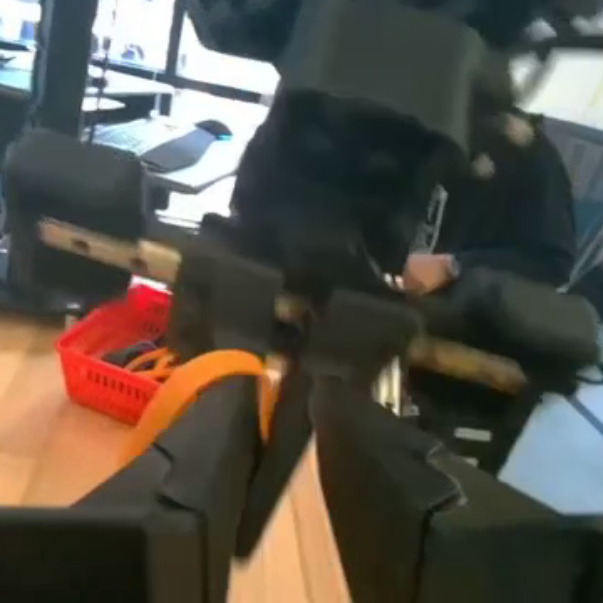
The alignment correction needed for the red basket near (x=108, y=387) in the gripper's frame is 4.1 inches left and 5.9 inches down.
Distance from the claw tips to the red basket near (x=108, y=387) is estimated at 13.3 inches.
